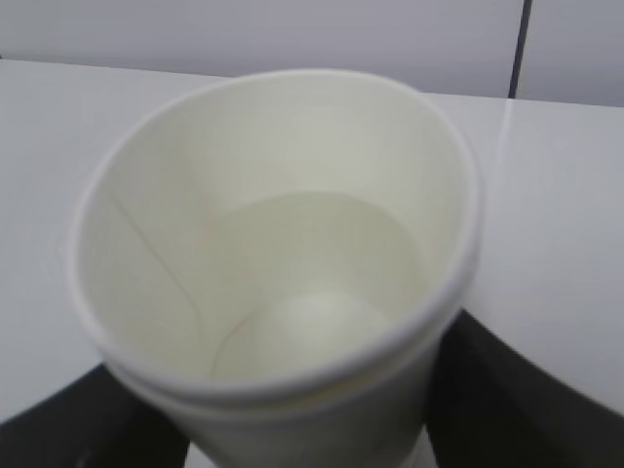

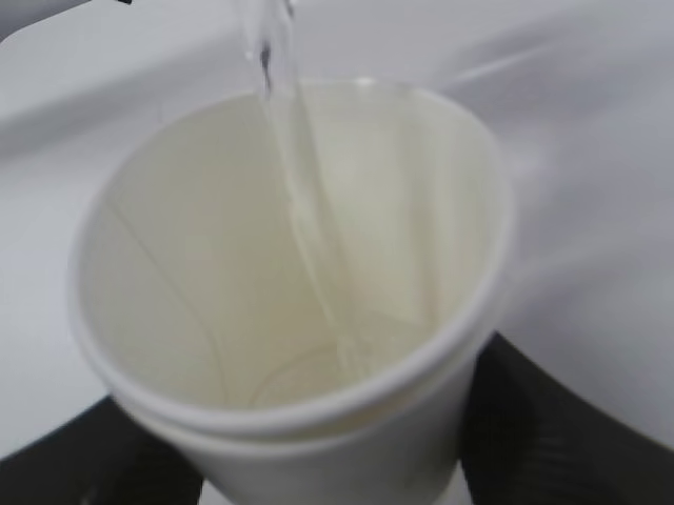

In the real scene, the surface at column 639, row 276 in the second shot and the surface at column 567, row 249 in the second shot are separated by 0.027 m, point to point.
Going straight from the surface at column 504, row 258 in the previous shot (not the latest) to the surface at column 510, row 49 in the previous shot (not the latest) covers 0.141 m.
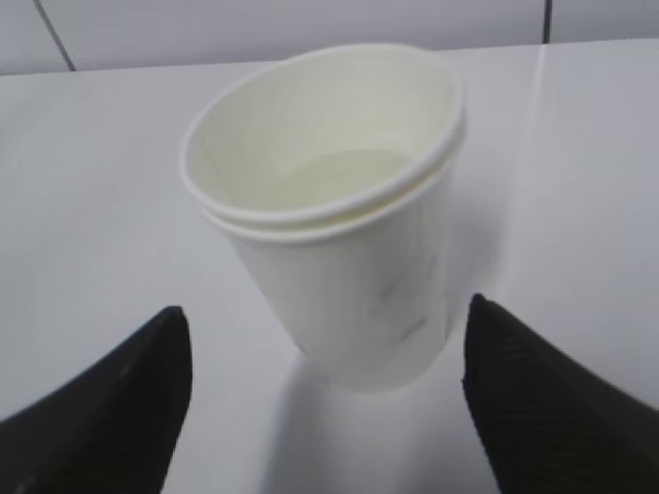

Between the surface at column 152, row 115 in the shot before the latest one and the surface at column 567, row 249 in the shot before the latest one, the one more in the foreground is the surface at column 567, row 249 in the shot before the latest one.
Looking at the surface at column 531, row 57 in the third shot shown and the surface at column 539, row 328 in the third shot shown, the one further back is the surface at column 531, row 57 in the third shot shown.
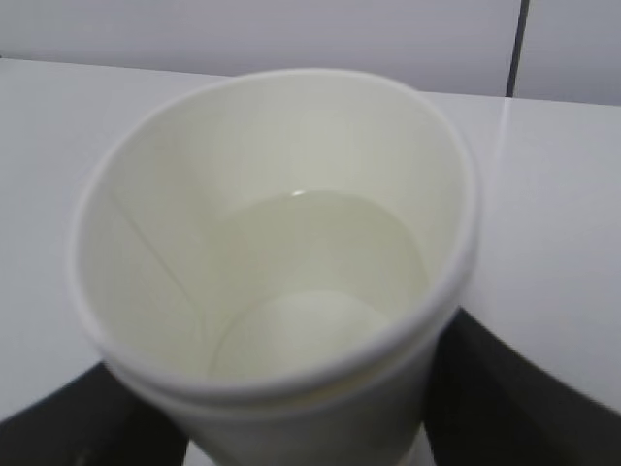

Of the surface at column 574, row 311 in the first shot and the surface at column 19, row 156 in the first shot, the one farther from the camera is the surface at column 19, row 156 in the first shot.
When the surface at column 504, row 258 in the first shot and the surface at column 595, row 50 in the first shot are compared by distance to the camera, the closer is the surface at column 504, row 258 in the first shot.
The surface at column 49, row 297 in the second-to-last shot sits 0.241 m from the camera.
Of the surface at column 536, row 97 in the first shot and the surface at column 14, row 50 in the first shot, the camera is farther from the surface at column 14, row 50 in the first shot.
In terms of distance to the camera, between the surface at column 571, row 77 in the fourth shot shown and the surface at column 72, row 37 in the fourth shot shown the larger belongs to the surface at column 72, row 37 in the fourth shot shown.
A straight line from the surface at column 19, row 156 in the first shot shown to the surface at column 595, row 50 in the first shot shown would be 0.318 m long.
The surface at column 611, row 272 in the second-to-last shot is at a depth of 0.181 m.
